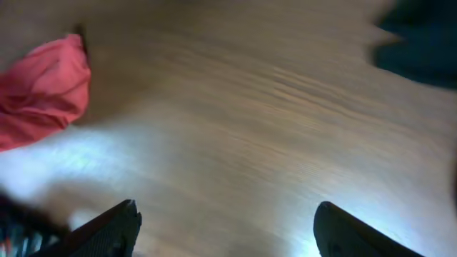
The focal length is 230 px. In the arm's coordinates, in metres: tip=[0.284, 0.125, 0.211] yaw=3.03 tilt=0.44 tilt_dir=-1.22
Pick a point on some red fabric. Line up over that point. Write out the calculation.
Red fabric: at (45, 81)
Where the gripper would land: (261, 147)
Gap right in the image ≈ -0.339 m
Gap up in the image ≈ 0.097 m
Image right, in the arm's axes = (cos(yaw), sin(yaw)) = (cos(3.03), sin(3.03)) = (-0.994, 0.111)
Image up, in the arm's axes = (-sin(yaw), cos(yaw)) = (-0.111, -0.994)
Move = gap right × image right + gap up × image up = -0.339 × (-0.994, 0.111) + 0.097 × (-0.111, -0.994) = (0.326, -0.134) m
Target = tip + move = (0.284, 0.125) + (0.326, -0.134) = (0.610, -0.009) m
Length of the move = √(0.326² + (-0.134)²) = 0.352 m
Lined up before moving (within 0.02 m)? 0.352 ≥ 0.02, so no
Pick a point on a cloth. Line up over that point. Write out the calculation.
Cloth: at (419, 57)
Where the gripper would land: (261, 147)
Gap right in the image ≈ 0.178 m
Gap up in the image ≈ 0.108 m
Image right, in the arm's axes = (cos(yaw), sin(yaw)) = (cos(3.03), sin(3.03)) = (-0.994, 0.111)
Image up, in the arm's axes = (-sin(yaw), cos(yaw)) = (-0.111, -0.994)
Move = gap right × image right + gap up × image up = 0.178 × (-0.994, 0.111) + 0.108 × (-0.111, -0.994) = (-0.189, -0.088) m
Target = tip + move = (0.284, 0.125) + (-0.189, -0.088) = (0.095, 0.037) m
Length of the move = √((-0.189)² + (-0.088)²) = 0.208 m
Lined up before moving (within 0.02 m)? 0.208 ≥ 0.02, so no
